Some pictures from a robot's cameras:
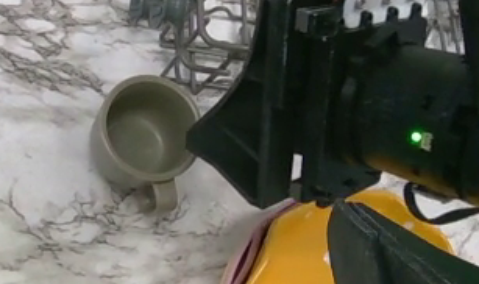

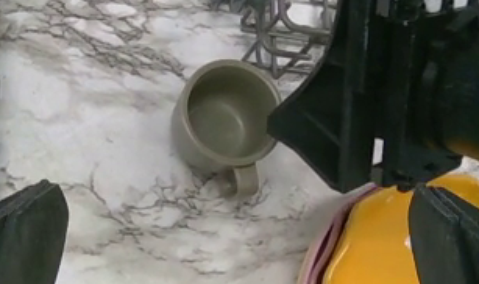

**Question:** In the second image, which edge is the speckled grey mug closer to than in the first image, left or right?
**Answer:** Right

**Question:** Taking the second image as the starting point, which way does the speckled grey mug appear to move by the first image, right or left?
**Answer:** Left

